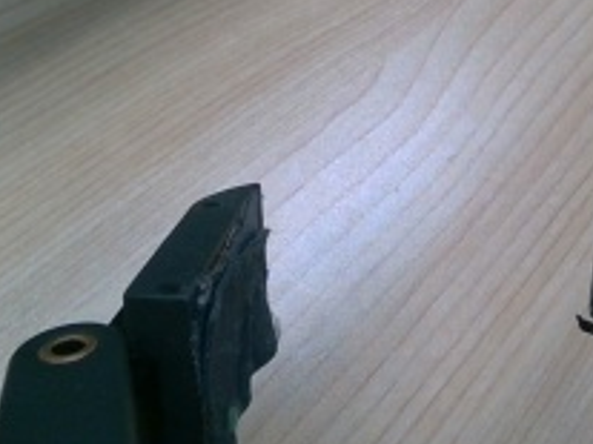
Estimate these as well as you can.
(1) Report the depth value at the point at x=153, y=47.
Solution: ~7.1 in.
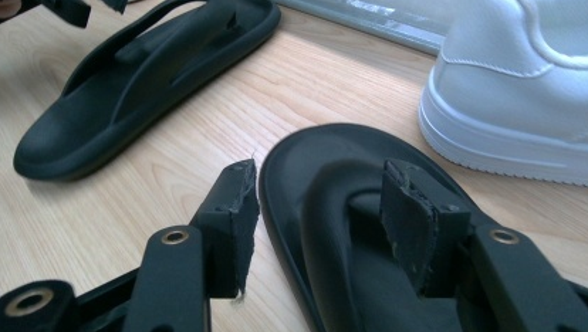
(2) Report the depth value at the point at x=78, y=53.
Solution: ~14.9 in.
